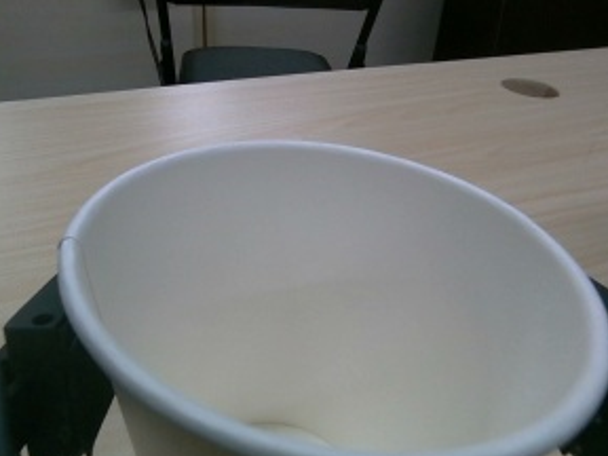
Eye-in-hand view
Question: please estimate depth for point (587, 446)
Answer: About 3in from the camera.

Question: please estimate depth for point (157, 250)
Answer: About 3in from the camera.

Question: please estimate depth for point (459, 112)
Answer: About 15in from the camera.

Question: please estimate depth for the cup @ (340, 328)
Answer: About 4in from the camera.

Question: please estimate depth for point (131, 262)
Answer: About 3in from the camera.

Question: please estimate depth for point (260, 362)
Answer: About 4in from the camera.

